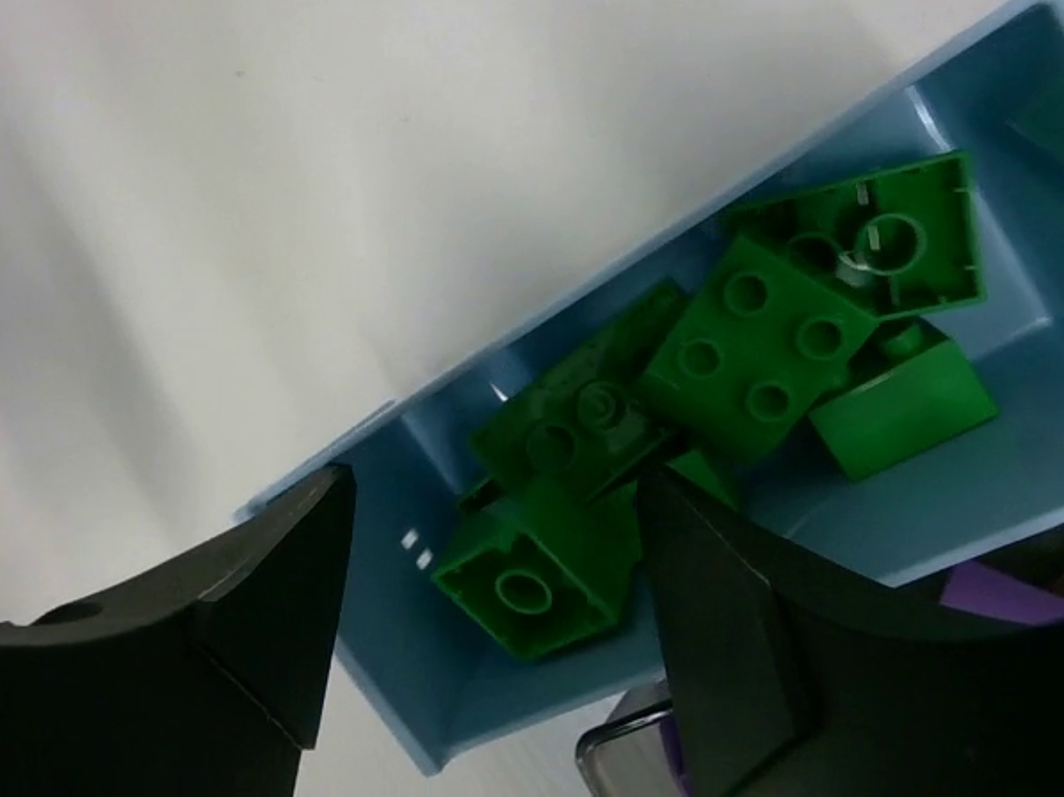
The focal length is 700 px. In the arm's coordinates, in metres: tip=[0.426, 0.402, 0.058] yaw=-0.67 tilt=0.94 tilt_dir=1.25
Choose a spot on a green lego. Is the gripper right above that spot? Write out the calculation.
Green lego: pixel (915, 395)
Where the gripper would land: (549, 463)
Gap right in the picture ≈ 0.082 m
Gap up in the picture ≈ 0.017 m
Picture right, in the arm's axes = (cos(yaw), sin(yaw)) = (cos(-0.67), sin(-0.67)) = (0.784, -0.621)
Picture up, in the arm's axes = (-sin(yaw), cos(yaw)) = (0.621, 0.784)
Move = gap right · picture right + gap up · picture up = 0.082 · (0.784, -0.621) + 0.017 · (0.621, 0.784) = (0.075, -0.038) m
Goal = tip + move = (0.426, 0.402) + (0.075, -0.038) = (0.501, 0.364) m
Distance to move = √(0.075² + (-0.038)²) = 0.084 m
Lined up (within 0.02 m)? 0.084 ≥ 0.02, so no
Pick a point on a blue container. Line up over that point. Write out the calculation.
Blue container: pixel (449, 691)
Where the gripper would land: (549, 463)
Gap right in the picture ≈ -0.019 m
Gap up in the picture ≈ -0.055 m
Picture right, in the arm's axes = (cos(yaw), sin(yaw)) = (cos(-0.67), sin(-0.67)) = (0.784, -0.621)
Picture up, in the arm's axes = (-sin(yaw), cos(yaw)) = (0.621, 0.784)
Move = gap right · picture right + gap up · picture up = -0.019 · (0.784, -0.621) + (-0.055) · (0.621, 0.784) = (-0.049, -0.031) m
Goal = tip + move = (0.426, 0.402) + (-0.049, -0.031) = (0.377, 0.371) m
Distance to move = √((-0.049)² + (-0.031)²) = 0.058 m
Already lined up (within 0.02 m)? 0.058 ≥ 0.02, so no
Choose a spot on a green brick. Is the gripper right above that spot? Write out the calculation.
Green brick: pixel (888, 235)
Where the gripper would land: (549, 463)
Gap right in the picture ≈ 0.078 m
Gap up in the picture ≈ 0.053 m
Picture right, in the arm's axes = (cos(yaw), sin(yaw)) = (cos(-0.67), sin(-0.67)) = (0.784, -0.621)
Picture up, in the arm's axes = (-sin(yaw), cos(yaw)) = (0.621, 0.784)
Move = gap right · picture right + gap up · picture up = 0.078 · (0.784, -0.621) + 0.053 · (0.621, 0.784) = (0.094, -0.007) m
Goal = tip + move = (0.426, 0.402) + (0.094, -0.007) = (0.520, 0.395) m
Distance to move = √(0.094² + (-0.007)²) = 0.094 m
Lined up (within 0.02 m)? 0.094 ≥ 0.02, so no
